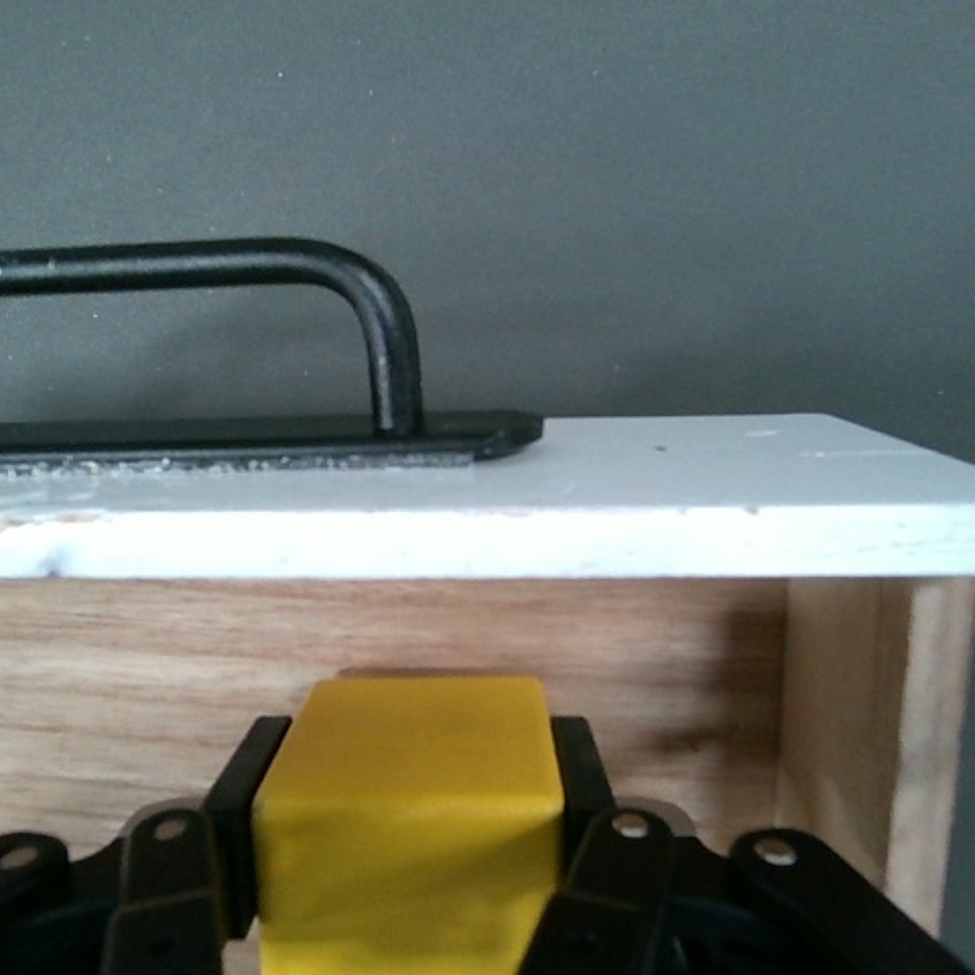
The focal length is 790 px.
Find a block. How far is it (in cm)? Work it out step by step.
Location: (407, 807)
Edges: (254, 825), (559, 825)
Span in pixels = 559 - 254 = 305 px
True span: about 4.6 cm
Distance = focal length * true span / span in pixels = 790 * 4.6 / 305 = 11.9 cm
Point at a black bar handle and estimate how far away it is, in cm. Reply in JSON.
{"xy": [244, 263], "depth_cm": 12.2}
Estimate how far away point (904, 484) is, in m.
0.100
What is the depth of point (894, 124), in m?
0.247
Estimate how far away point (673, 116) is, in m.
0.250
